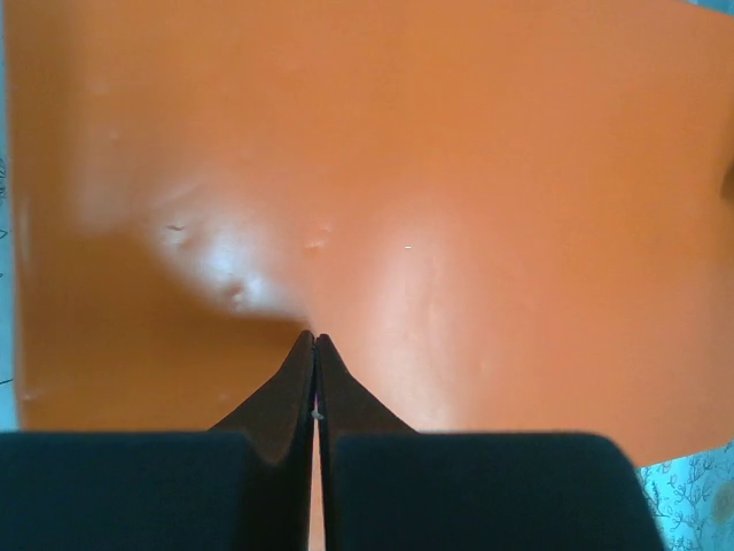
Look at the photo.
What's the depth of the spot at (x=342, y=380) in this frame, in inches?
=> Roughly 4.1in
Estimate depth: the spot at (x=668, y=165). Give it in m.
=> Roughly 0.223m
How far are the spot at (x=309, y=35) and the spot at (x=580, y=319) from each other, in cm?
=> Roughly 15.4cm
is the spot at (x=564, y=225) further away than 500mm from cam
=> No
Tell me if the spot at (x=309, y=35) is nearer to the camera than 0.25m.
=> Yes
